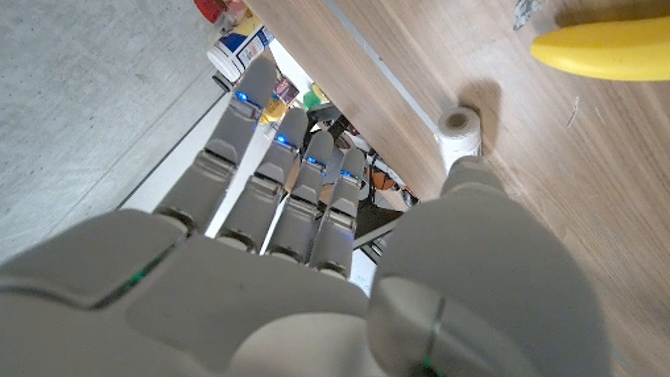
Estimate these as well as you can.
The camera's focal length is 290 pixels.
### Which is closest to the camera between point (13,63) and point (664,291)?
point (664,291)

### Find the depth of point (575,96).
26.0 cm

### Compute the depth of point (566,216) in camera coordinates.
39.3 cm

